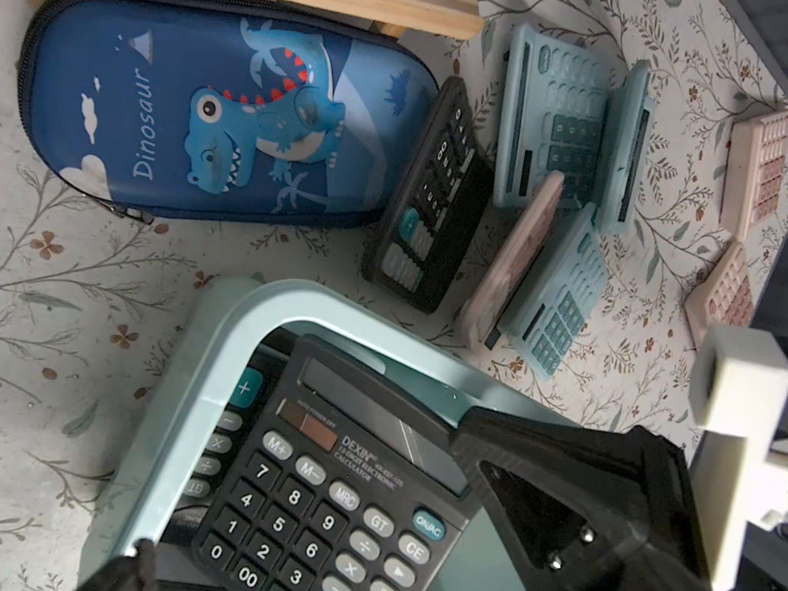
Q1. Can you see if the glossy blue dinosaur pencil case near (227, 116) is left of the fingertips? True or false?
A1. True.

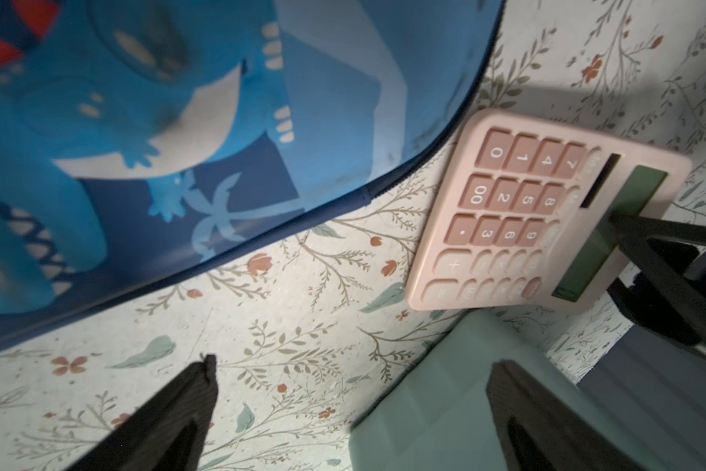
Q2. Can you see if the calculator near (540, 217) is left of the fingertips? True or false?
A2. False.

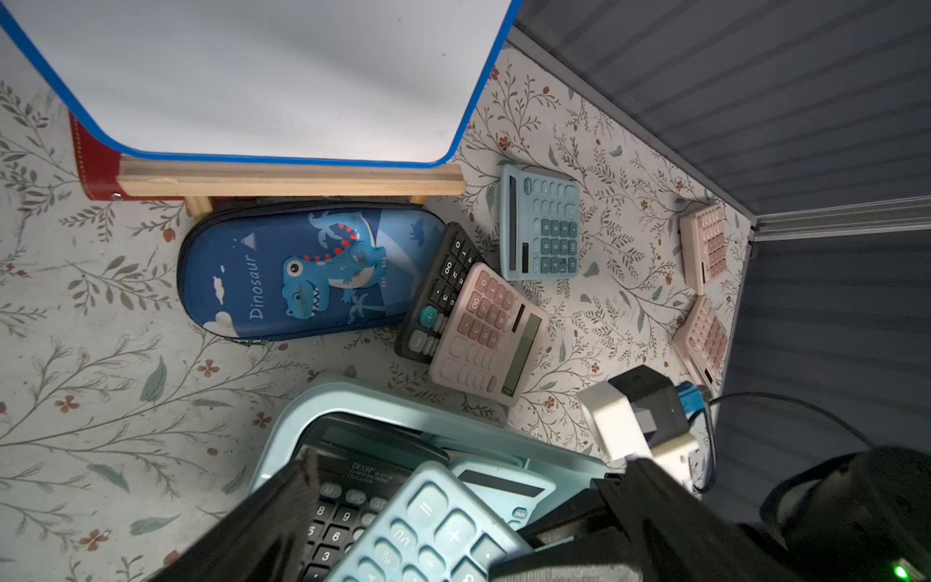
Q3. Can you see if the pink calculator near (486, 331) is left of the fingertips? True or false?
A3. False.

